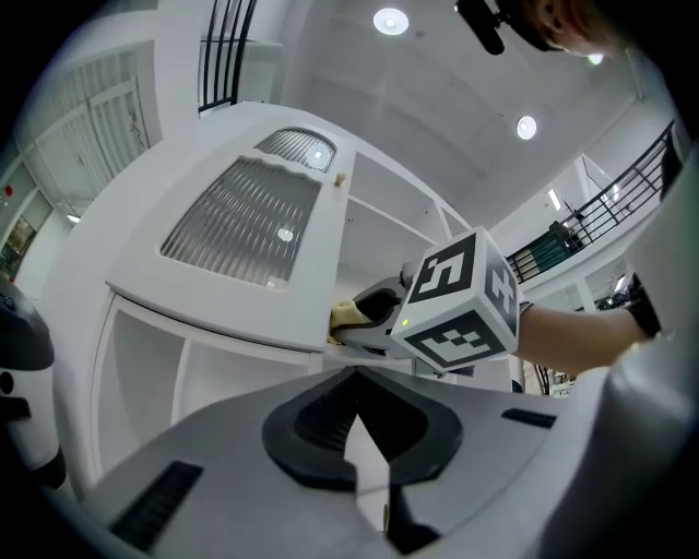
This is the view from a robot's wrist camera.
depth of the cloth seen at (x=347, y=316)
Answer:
8.0 in.
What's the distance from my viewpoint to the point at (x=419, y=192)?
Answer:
I'd say 23.6 in.
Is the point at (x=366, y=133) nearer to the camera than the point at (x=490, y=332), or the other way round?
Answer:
The point at (x=490, y=332) is in front.
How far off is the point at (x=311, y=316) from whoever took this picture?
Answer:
That's 7.5 in.
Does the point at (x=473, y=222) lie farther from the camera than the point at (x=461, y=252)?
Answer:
yep
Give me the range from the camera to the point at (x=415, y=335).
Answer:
Roughly 4.0 in.
